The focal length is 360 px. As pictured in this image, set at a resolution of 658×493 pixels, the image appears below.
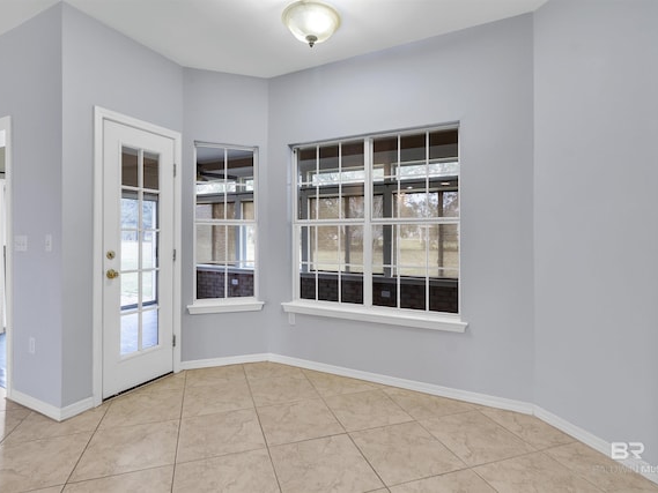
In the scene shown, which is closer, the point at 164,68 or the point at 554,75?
the point at 554,75

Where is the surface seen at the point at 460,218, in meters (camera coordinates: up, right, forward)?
(0.22, 1.02, 2.86)

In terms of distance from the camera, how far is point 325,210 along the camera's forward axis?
350 cm

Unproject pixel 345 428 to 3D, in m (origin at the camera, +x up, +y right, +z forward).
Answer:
(-1.21, 0.10, 2.40)

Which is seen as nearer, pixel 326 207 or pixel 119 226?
pixel 119 226

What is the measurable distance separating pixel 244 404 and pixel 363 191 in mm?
2047

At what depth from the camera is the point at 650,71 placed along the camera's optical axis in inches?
76.8

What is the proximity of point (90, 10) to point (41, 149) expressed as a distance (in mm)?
1036

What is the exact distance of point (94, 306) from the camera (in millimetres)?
2613

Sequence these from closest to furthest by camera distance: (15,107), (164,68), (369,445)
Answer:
(369,445) < (15,107) < (164,68)

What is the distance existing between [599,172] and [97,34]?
351 centimetres

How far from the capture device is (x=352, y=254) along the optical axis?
135 inches

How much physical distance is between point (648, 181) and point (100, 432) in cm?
353

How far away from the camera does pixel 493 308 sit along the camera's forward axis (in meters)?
2.74

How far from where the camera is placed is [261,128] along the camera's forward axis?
11.7 feet

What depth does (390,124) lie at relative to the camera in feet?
10.1

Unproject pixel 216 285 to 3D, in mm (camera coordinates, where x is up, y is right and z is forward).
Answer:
(-396, -1133, 3613)

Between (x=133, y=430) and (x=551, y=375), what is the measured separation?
9.18 feet

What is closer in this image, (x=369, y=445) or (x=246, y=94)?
(x=369, y=445)

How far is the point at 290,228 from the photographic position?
11.6 feet

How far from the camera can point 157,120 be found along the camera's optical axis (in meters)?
3.09

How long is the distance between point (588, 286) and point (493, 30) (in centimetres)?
194

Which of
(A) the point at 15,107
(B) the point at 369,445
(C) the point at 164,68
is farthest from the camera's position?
(C) the point at 164,68
